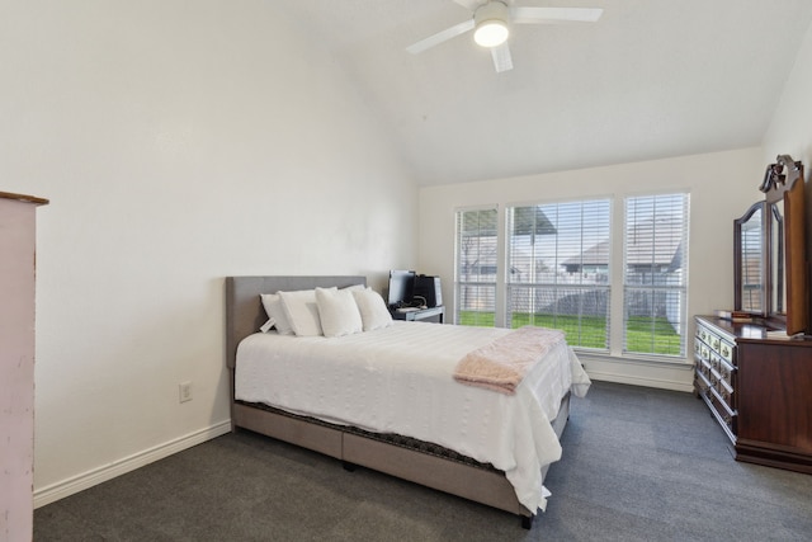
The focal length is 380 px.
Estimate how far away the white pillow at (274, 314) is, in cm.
289.6
